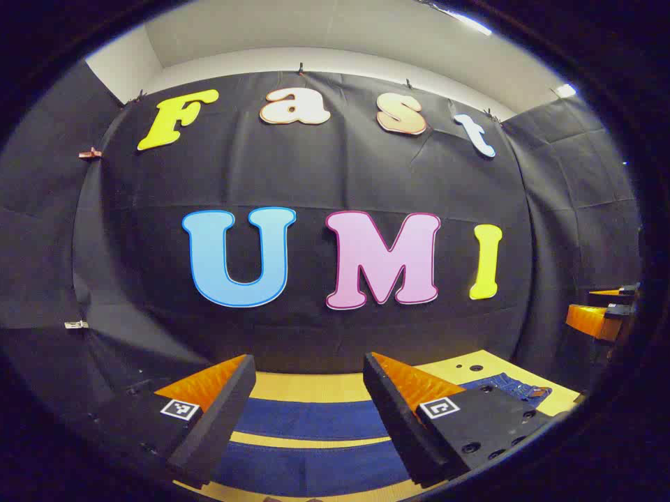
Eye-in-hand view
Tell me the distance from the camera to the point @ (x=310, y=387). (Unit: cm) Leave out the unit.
63.0
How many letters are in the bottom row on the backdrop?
Three letters
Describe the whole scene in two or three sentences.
A round fisheye view shows a dark cloth backdrop with large colourful letters fixed to it in two rows, reading "Fast UMI". Below it, two black and orange gripper fingers reach over a yellowish surface with dark blue fabric lying on it. A pale ceiling with lights shows above the backdrop.
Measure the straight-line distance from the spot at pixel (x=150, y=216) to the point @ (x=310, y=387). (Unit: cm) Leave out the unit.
86.1
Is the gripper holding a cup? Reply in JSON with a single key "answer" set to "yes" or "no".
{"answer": "no"}
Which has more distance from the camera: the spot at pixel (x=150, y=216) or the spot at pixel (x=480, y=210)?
spot at pixel (x=480, y=210)
